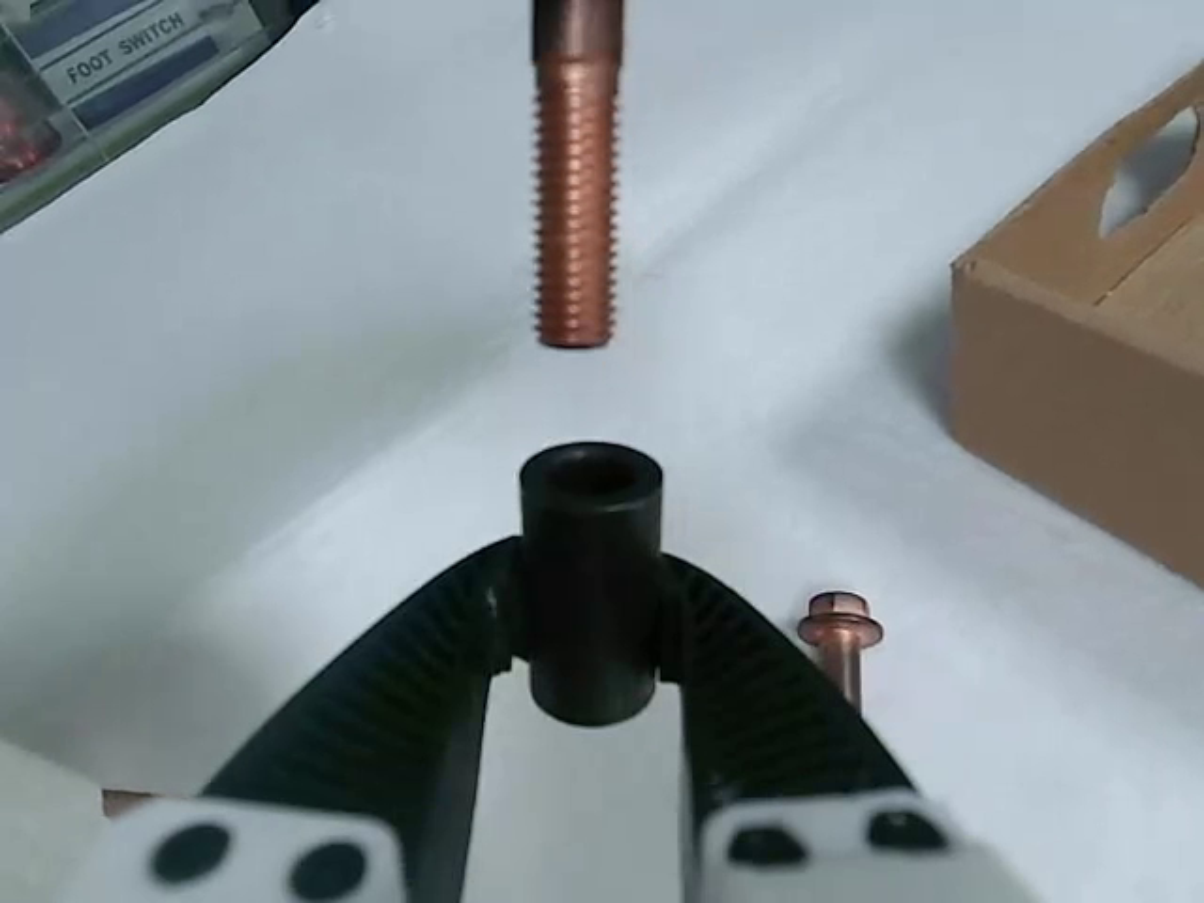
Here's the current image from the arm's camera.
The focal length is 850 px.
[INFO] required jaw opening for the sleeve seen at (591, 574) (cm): 2.4
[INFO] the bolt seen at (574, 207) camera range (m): 0.092
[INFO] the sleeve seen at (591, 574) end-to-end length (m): 0.044
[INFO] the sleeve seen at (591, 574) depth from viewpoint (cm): 12.2
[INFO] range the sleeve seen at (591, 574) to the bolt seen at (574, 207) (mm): 53
